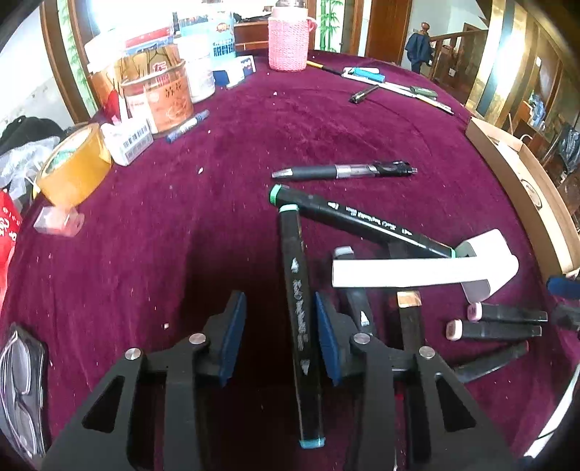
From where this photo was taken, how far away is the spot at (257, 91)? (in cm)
28.5
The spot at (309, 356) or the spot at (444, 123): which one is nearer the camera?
spot at (309, 356)
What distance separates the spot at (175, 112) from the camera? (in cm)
21.0
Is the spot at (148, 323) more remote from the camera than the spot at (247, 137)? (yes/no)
no
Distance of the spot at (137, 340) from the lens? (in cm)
10.8
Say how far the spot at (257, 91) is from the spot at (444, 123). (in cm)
32.6
